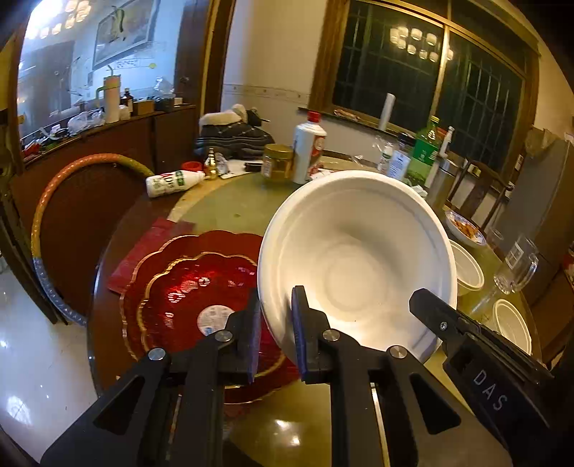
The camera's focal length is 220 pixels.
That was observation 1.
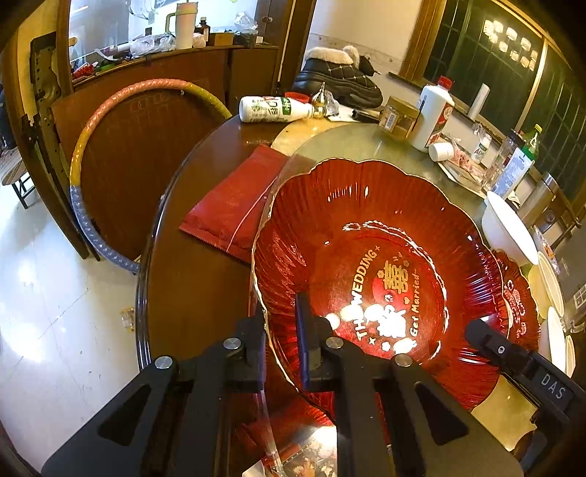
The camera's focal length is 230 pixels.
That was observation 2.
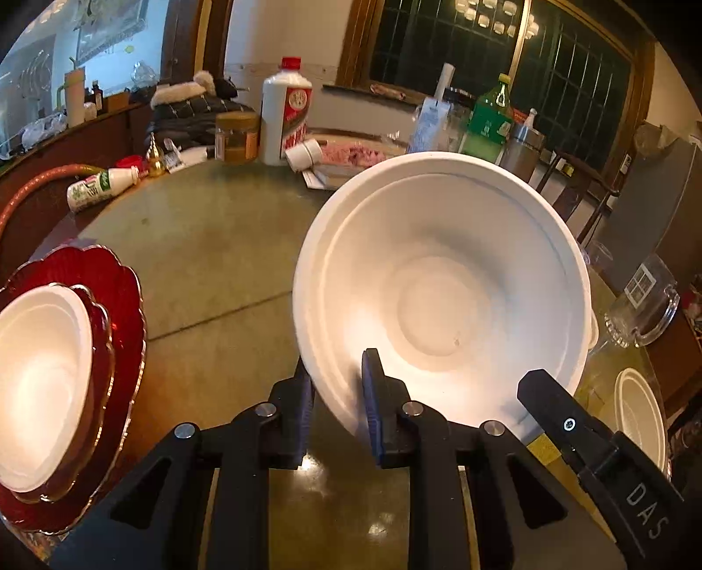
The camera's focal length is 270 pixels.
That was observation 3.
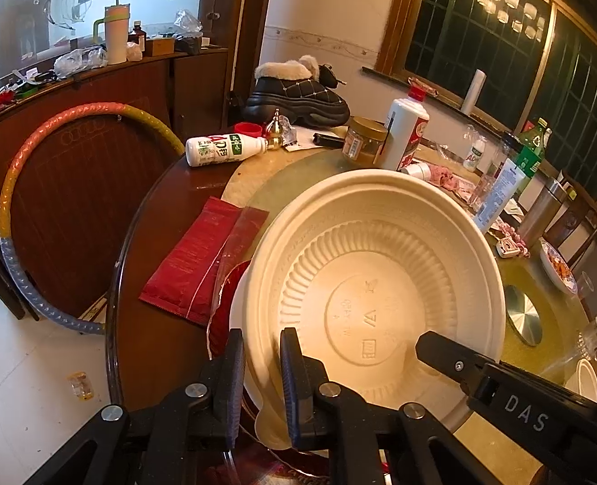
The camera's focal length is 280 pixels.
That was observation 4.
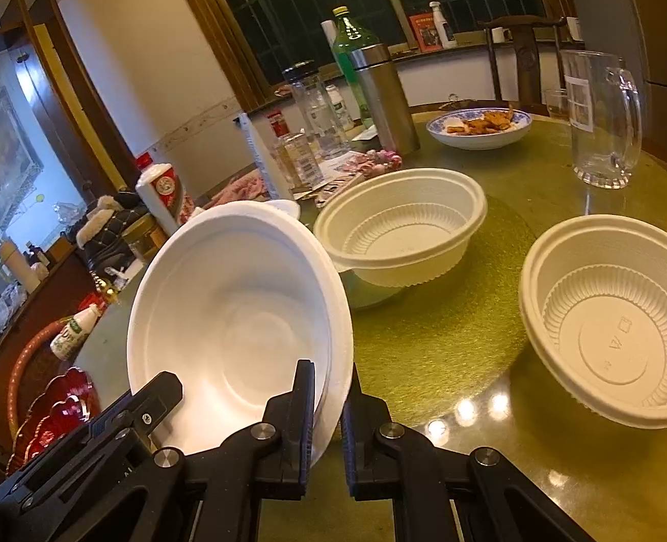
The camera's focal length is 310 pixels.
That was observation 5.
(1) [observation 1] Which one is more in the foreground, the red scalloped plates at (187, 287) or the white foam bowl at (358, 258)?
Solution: It looks like the white foam bowl is nearer.
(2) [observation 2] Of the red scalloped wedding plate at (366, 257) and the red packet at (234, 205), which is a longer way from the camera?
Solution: Looks like the red packet.
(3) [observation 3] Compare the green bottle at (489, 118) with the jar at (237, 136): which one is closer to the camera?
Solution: The jar, it seems.
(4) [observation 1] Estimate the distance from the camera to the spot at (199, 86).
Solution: Maybe 49.4 inches.
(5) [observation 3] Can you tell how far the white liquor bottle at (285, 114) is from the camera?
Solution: It's roughly 13.3 inches from the lens.
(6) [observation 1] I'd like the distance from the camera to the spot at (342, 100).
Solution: 59.2 inches from the camera.
